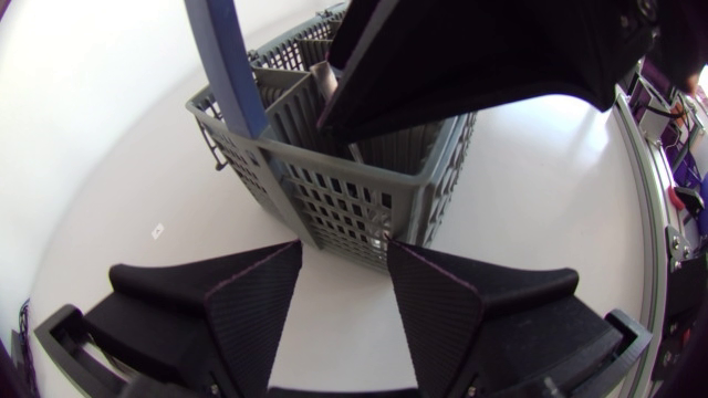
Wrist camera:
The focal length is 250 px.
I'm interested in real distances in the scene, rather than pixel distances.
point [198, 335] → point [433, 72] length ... 0.08 m
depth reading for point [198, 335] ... 0.03 m
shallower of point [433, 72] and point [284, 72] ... point [433, 72]
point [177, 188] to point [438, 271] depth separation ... 0.20 m
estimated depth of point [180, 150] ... 0.30 m
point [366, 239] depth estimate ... 0.13 m
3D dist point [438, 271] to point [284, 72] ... 0.15 m
